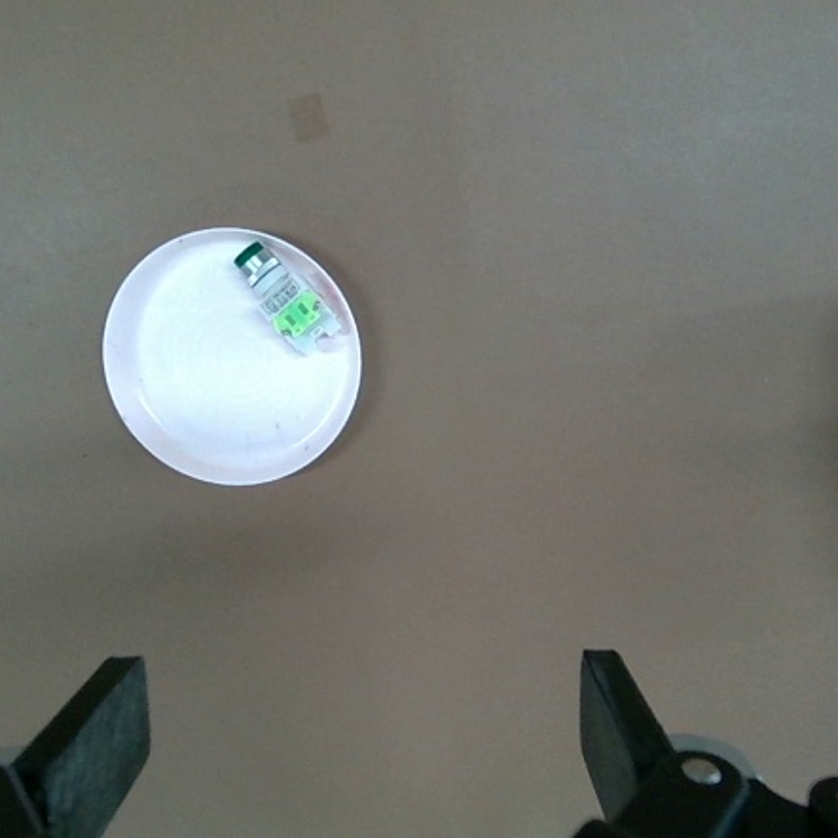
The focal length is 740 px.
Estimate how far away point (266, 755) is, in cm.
59.9
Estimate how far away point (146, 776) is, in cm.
60.6
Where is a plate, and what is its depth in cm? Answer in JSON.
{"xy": [209, 387], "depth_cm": 54.4}
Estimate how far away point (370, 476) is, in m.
0.554
